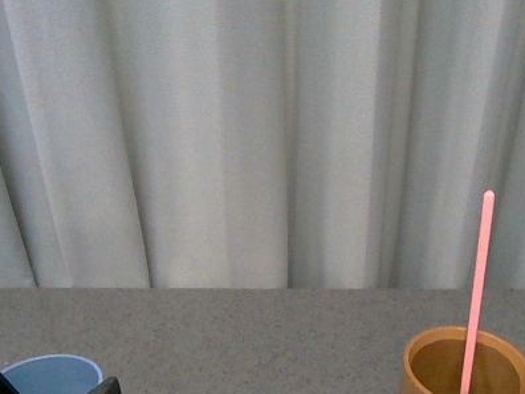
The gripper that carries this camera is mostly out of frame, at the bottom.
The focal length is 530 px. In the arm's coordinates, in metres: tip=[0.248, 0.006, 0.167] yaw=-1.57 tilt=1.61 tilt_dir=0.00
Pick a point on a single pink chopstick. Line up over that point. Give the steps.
Single pink chopstick: at (476, 292)
Where the gripper would land: below the picture
Offset right in the picture ≈ 0.117 m
Offset up in the picture ≈ 0.231 m
Picture right, in the arm's axes = (cos(yaw), sin(yaw)) = (cos(-1.57), sin(-1.57)) = (0.001, -1.000)
Picture up, in the arm's axes = (-sin(yaw), cos(yaw)) = (1.000, 0.001)
Move = offset right * picture right + offset up * picture up = 0.117 * (0.001, -1.000) + 0.231 * (1.000, 0.001) = (0.231, -0.117) m
Goal = tip + move = (0.248, 0.006) + (0.231, -0.117) = (0.479, -0.111) m
Distance to move = sqrt(0.231^2 + (-0.117)^2) = 0.259 m
Already lined up (within 0.02 m)? 0.259 >= 0.02, so no
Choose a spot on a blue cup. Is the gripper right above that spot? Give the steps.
Blue cup: at (43, 386)
Where the gripper would land: below the picture
Offset right in the picture ≈ -0.187 m
Offset up in the picture ≈ 0.216 m
Picture right, in the arm's axes = (cos(yaw), sin(yaw)) = (cos(-1.57), sin(-1.57)) = (0.001, -1.000)
Picture up, in the arm's axes = (-sin(yaw), cos(yaw)) = (1.000, 0.001)
Move = offset right * picture right + offset up * picture up = -0.187 * (0.001, -1.000) + 0.216 * (1.000, 0.001) = (0.216, 0.187) m
Goal = tip + move = (0.248, 0.006) + (0.216, 0.187) = (0.464, 0.193) m
Distance to move = sqrt(0.216^2 + 0.187^2) = 0.286 m
Lined up (within 0.02 m)? 0.286 >= 0.02, so no
